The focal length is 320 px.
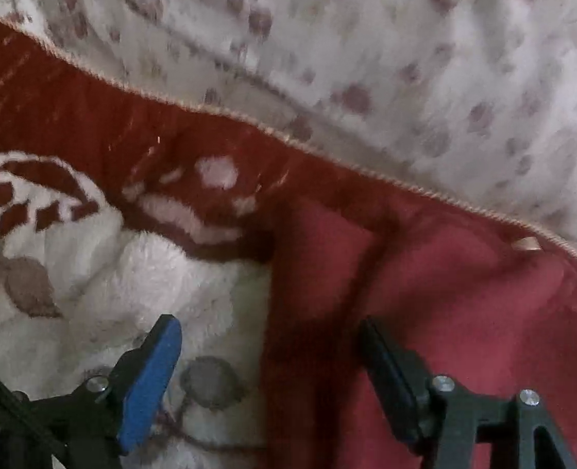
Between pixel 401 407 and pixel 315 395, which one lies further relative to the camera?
pixel 315 395

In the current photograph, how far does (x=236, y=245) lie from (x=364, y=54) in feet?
0.565

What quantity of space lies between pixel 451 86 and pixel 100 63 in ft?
1.002

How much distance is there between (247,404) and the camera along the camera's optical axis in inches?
4.86

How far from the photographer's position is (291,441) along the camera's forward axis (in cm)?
9.9

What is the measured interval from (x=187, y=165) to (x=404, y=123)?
0.562 ft

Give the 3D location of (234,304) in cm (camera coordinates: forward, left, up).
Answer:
(15.2, 2.6, -3.5)

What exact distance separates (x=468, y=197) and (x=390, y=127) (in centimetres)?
10.6

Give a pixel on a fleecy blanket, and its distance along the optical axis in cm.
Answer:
(32,313), 12.4 cm

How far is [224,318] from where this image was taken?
0.146 meters

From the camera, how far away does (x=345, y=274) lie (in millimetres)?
134

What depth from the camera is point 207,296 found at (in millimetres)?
151

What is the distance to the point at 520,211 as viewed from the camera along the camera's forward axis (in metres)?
0.264

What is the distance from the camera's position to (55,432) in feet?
0.173

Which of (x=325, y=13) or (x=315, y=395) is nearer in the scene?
(x=315, y=395)

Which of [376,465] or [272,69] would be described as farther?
[272,69]

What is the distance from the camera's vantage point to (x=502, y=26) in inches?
7.06

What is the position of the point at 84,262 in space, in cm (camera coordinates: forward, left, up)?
(14.7, 11.2, -1.5)
